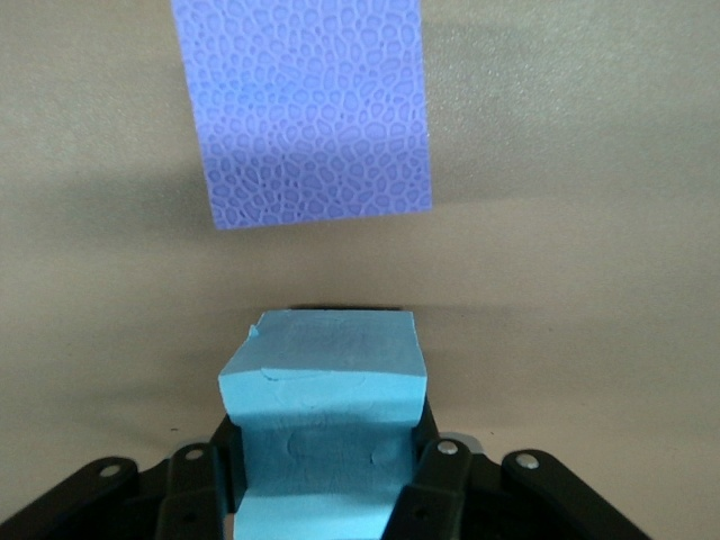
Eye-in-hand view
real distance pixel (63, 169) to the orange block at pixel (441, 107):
No orange block in this image
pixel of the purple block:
(303, 107)
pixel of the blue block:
(324, 423)
